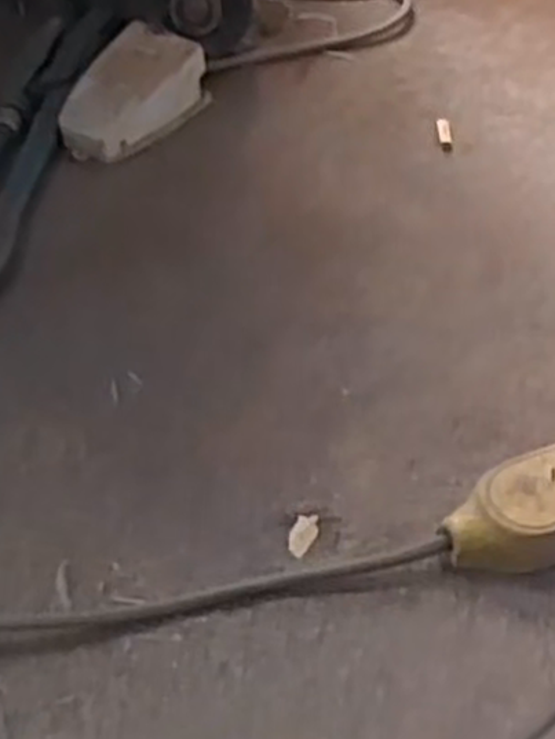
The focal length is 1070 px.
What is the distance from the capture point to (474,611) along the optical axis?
1.717ft

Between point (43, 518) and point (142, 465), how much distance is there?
0.061 meters

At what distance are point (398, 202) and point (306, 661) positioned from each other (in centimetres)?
37.3

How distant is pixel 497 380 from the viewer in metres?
0.632

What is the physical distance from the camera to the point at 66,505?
22.45 inches

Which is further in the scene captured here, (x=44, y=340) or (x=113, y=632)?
(x=44, y=340)

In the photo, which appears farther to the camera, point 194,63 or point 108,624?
point 194,63

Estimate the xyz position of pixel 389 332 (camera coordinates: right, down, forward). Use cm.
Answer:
(6.9, -2.2, 65.8)

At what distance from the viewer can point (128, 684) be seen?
49.2cm

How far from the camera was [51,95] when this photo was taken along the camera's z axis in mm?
815

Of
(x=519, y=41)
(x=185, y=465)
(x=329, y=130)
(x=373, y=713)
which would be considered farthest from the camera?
(x=519, y=41)

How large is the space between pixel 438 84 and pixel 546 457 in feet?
1.403

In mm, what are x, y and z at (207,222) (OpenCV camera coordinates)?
(-46, -97, 732)

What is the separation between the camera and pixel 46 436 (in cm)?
60.4

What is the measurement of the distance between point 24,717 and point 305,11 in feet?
2.211

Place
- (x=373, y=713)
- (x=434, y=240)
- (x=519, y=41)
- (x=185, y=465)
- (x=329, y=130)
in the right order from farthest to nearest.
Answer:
(x=519, y=41) > (x=329, y=130) > (x=434, y=240) > (x=185, y=465) > (x=373, y=713)

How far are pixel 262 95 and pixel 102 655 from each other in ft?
1.615

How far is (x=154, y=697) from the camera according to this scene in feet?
1.602

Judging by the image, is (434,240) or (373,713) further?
(434,240)

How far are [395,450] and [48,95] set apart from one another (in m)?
0.400

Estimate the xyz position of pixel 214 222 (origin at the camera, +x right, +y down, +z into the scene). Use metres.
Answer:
(-0.041, -0.097, 0.733)

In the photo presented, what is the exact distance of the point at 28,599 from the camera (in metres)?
0.524

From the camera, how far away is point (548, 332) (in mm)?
666
